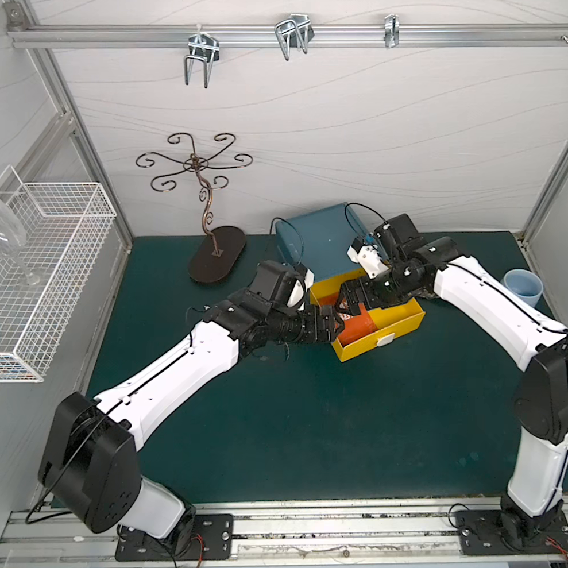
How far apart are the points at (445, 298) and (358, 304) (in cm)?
18.9
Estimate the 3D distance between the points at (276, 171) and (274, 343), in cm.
57.1
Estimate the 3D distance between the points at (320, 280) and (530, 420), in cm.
43.9
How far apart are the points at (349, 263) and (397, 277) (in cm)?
13.8
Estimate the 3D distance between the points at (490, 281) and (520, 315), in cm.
6.5
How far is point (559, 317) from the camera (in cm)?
112.5
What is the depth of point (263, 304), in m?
0.63
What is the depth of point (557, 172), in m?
1.08
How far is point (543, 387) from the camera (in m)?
0.49
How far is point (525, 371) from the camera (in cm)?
50.6
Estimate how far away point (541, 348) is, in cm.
49.7
